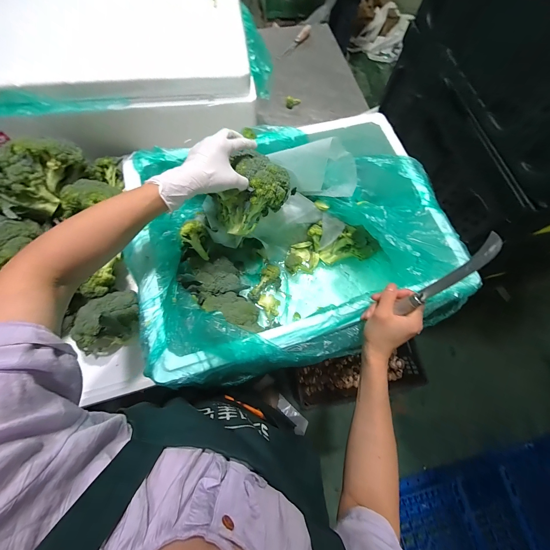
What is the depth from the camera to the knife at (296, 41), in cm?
97.1
